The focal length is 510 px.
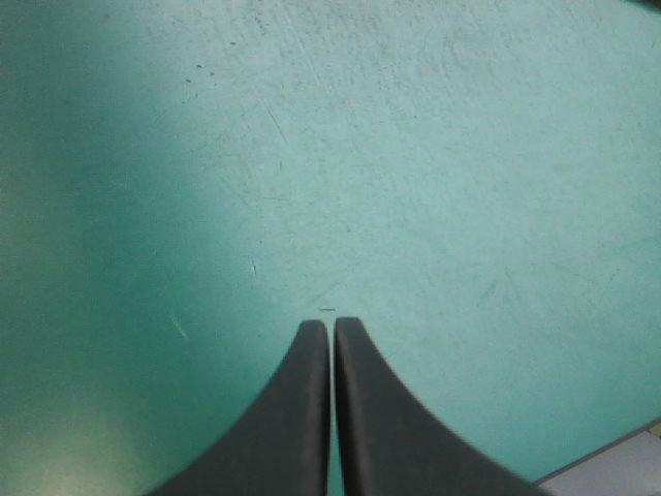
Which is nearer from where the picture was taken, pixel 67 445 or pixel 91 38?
pixel 67 445

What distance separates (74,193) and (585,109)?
343mm

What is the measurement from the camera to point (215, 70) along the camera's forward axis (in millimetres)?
352

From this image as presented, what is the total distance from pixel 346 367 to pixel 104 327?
9.63 inches

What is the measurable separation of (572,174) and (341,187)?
154 mm

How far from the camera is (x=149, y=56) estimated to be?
35.3 centimetres

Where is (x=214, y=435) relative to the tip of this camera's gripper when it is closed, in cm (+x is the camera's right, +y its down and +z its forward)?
(-6.3, 8.5, 16.2)

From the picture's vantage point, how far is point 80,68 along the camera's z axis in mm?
347

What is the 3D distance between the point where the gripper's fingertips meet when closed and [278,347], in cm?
18.5

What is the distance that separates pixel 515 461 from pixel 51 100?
360 mm

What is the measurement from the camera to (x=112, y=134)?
13.13 inches

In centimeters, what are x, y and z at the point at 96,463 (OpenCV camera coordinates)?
(-12.3, 12.9, 27.5)

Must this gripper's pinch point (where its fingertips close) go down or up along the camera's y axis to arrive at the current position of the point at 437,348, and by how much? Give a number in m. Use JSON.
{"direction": "down", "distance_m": 0.043}

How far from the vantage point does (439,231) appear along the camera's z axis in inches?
12.76

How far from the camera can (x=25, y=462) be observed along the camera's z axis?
0.899 feet

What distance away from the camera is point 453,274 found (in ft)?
1.037

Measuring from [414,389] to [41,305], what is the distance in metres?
0.221

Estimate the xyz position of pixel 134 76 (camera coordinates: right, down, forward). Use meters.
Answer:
(-0.129, -0.098, 0.347)

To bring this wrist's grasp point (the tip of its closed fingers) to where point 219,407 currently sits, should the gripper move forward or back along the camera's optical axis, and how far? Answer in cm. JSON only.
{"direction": "forward", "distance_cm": 16.6}

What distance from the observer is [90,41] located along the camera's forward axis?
35.4 cm

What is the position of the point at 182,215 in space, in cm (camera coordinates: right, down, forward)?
(-9.0, -0.5, 31.9)

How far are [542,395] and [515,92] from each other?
0.200 metres

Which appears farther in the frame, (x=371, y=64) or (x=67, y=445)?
(x=371, y=64)

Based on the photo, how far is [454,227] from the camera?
12.81 inches
